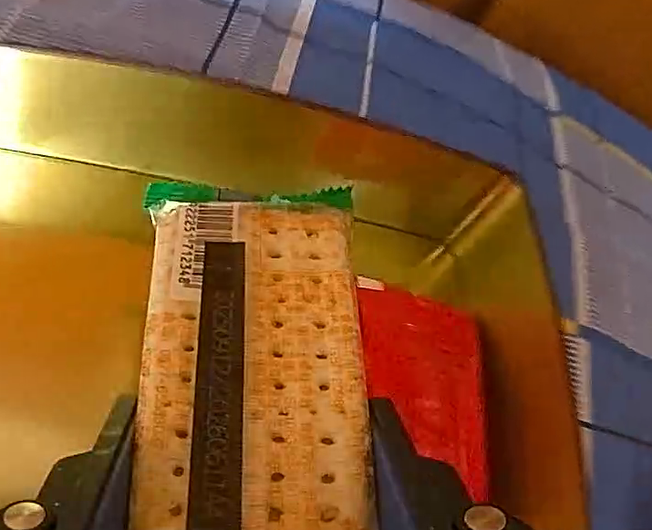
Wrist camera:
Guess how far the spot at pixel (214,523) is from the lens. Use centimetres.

About 9.3 centimetres

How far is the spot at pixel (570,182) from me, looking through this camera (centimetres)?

About 30.6 centimetres

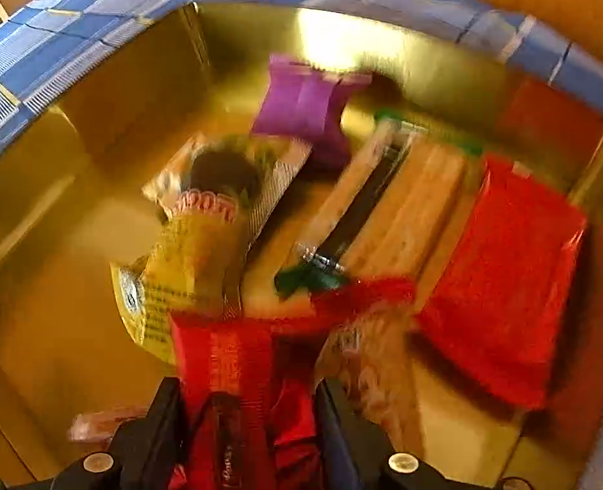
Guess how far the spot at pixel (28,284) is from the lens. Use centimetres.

About 18.0 centimetres

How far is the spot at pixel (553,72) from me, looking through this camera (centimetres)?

About 23.4 centimetres

